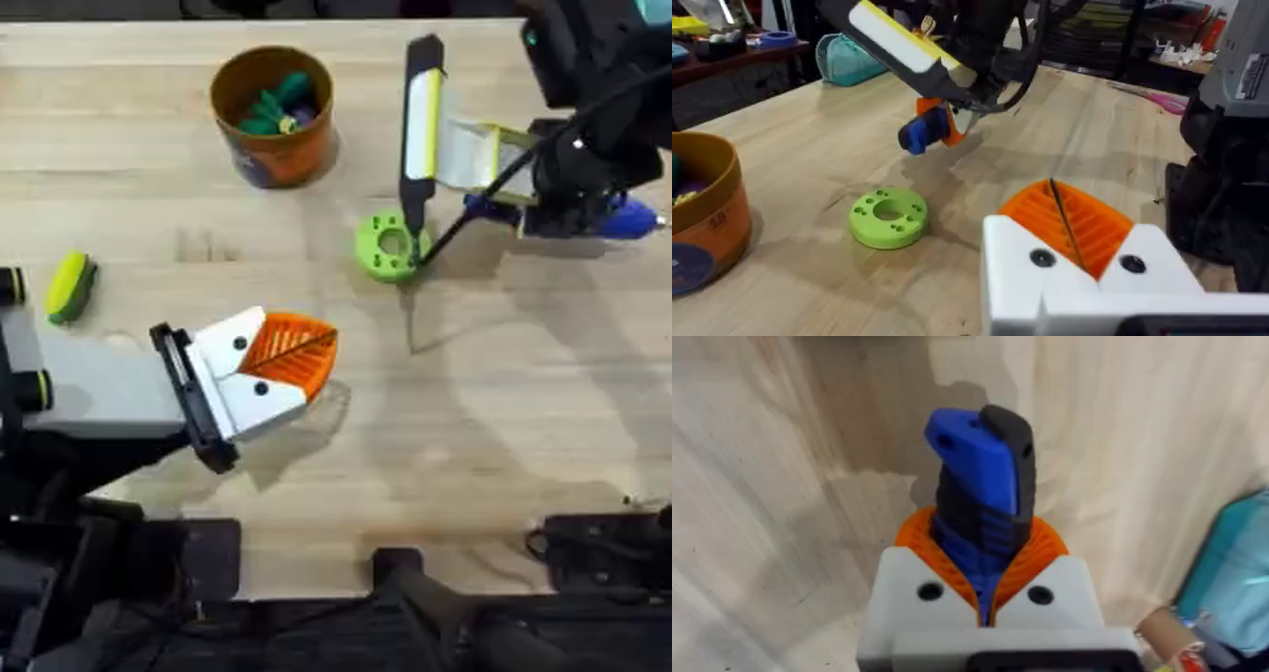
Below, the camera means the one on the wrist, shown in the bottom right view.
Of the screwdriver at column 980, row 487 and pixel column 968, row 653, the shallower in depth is pixel column 968, row 653.
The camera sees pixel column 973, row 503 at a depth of 14.2 cm.
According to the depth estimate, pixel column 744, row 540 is 19.1 cm from the camera.
